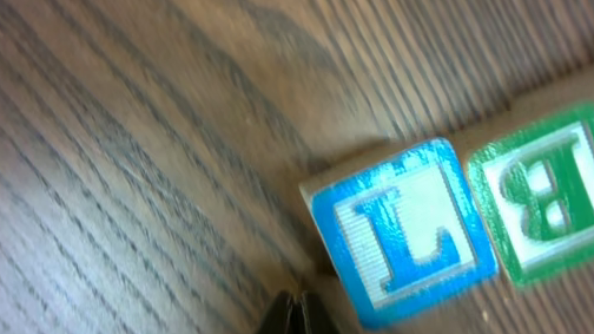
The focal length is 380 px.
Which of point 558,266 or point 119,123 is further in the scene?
point 119,123

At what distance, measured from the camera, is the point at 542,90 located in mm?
100

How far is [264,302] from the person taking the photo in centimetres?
10.4

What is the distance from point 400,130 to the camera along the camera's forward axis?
0.103 metres

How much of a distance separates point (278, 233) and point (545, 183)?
2.46 inches

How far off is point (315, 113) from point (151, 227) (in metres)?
0.053

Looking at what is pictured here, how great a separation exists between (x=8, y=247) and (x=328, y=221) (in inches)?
3.45

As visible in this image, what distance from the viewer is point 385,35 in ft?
0.334

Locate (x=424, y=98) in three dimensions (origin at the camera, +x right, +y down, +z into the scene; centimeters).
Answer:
(3.4, -1.8, 10.3)

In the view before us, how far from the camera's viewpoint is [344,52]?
102 mm

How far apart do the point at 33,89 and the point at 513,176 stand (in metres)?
0.116

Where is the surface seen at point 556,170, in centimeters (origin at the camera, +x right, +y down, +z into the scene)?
(5.1, 0.1, 7.5)

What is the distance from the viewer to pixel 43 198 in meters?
0.100

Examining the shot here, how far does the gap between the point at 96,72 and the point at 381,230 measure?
0.269ft

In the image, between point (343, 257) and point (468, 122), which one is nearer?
point (343, 257)

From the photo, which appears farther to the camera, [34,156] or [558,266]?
[34,156]

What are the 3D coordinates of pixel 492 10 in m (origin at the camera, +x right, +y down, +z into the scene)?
(0.052, -0.042, 0.102)

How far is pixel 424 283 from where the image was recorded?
2.95 inches

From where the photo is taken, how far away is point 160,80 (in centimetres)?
10.0

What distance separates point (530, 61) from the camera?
0.340ft

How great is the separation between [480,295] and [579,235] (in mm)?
37
